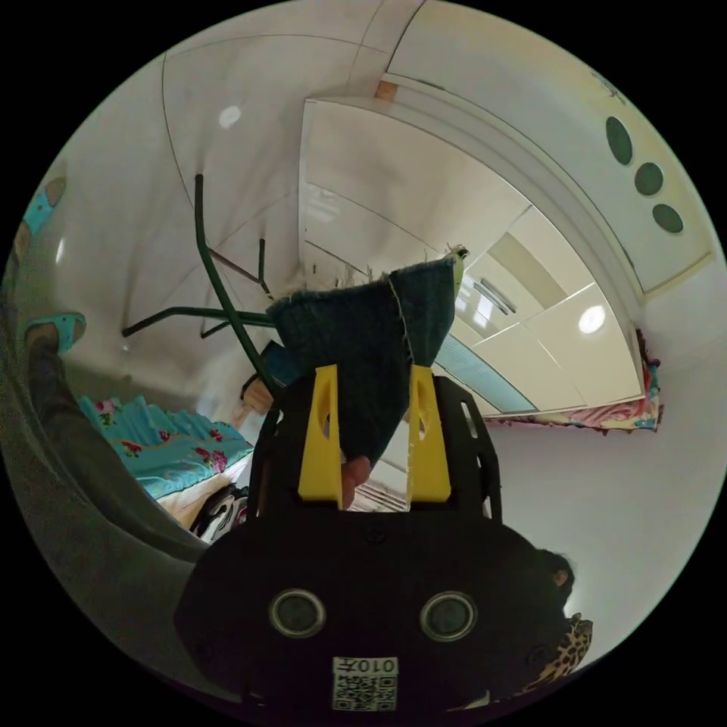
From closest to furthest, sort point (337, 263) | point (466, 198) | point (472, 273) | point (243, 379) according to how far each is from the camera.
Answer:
point (466, 198), point (472, 273), point (337, 263), point (243, 379)

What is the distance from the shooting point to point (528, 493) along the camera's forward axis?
1.565 metres

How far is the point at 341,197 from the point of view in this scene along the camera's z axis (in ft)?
2.664

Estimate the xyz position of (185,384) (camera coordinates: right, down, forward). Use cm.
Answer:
(-112.8, 7.9, 104.3)

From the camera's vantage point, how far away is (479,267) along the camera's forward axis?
0.794 meters

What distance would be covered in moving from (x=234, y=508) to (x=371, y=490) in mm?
1894

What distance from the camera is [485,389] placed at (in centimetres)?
170.8

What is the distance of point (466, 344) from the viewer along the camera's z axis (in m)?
1.352

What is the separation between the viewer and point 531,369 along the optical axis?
3.707 feet

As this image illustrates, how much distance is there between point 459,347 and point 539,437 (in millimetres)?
1449

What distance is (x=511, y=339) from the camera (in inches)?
41.12

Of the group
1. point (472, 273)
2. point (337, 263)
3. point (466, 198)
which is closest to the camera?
point (466, 198)

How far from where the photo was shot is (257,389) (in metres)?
2.058

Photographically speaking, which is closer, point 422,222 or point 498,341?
point 422,222

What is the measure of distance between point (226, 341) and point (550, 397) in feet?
7.740

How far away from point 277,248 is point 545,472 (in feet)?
9.530

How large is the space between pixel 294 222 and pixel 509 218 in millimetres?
1178

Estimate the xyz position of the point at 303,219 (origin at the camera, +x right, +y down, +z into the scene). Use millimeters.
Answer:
(-384, -926, 1071)

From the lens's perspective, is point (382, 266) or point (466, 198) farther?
point (382, 266)

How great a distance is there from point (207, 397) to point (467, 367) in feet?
6.819

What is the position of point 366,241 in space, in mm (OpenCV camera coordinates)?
(0, -697, 1013)

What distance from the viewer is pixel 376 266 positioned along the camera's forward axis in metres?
1.148

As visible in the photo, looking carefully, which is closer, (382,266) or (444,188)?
(444,188)
